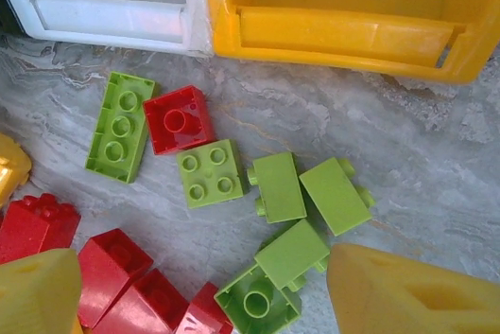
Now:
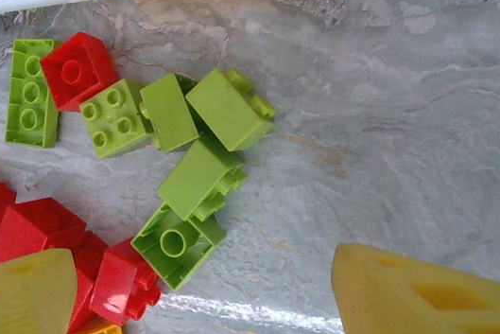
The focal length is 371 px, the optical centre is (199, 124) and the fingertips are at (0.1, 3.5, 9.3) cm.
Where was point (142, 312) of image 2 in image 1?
out of view
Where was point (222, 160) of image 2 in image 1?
[324, 242]
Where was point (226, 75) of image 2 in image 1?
[341, 165]
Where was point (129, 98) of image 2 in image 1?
[230, 159]
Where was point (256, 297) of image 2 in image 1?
out of view
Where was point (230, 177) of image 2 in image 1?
[327, 257]
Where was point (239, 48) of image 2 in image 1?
[338, 130]
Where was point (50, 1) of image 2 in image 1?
[166, 50]
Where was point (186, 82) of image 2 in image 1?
[298, 161]
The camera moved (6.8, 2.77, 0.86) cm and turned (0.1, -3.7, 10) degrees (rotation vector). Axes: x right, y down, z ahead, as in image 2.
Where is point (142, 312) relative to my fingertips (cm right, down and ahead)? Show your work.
Same point in image 1: out of view, so can't triangulate
Depth by eye ≈ 17.8 cm
Right of the camera = (x − centre x) × depth ÷ focal length = (142 − 199) × 17.8 ÷ 371 = -2.7 cm
Down from the camera = (y − centre y) × depth ÷ focal length = (312 − 124) × 17.8 ÷ 371 = 9.0 cm
Offset = (right, down, depth) − fingertips = (-2.7, 9.0, 17.8) − (0.1, 3.5, 9.3) = (-2.8, 5.5, 8.5) cm
Between the fingers? no
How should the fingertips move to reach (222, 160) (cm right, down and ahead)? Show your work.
Same point in image 1: (324, 242)
Lens distortion: small
With the camera's turn undone = (324, 242) rotated by (-0.1, 3.7, -10) degrees = (371, 220)
Shift in x = 371 − 222 = 149 px
Pixels from centre = 371 − 199 = 172 px
Depth = (focal length × move right − pixels from centre × move ahead) ÷ shift = (371 × 6.8 − 172 × 0.86) ÷ 149 = (2522.8 − 147.92) ÷ 149 = 2374.88 ÷ 149 = 15.9 cm
Right of the camera = (x − centre x) × depth ÷ focal length = (222 − 199) × 15.9 ÷ 371 = 1.0 cm
Down from the camera = (y − centre y) × depth ÷ focal length = (160 − 124) × 15.9 ÷ 371 = 1.5 cm
Offset = (right, down, depth) − fingertips = (1.0, 1.5, 15.9) − (0.1, 3.5, 9.3) = (0.9, -2.0, 6.6) cm
Between the fingers? no
